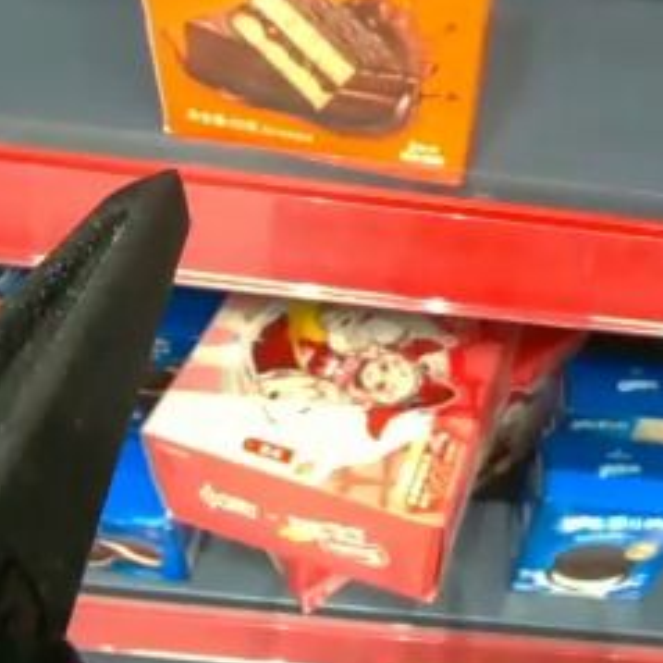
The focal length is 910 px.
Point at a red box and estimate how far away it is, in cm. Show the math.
Pixel: (314, 428)
Opposite edges: (163, 395), (475, 465)
Size in pixels = sqrt((475 - 163)^2 + (465 - 395)^2) = 320 px
True size: about 15.7 cm
Depth = focal length * true size / size in pixels = 910 * 15.7 / 320 = 44.6 cm
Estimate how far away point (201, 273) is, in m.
0.311
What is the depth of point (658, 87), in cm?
34.4
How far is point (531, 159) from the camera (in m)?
0.309
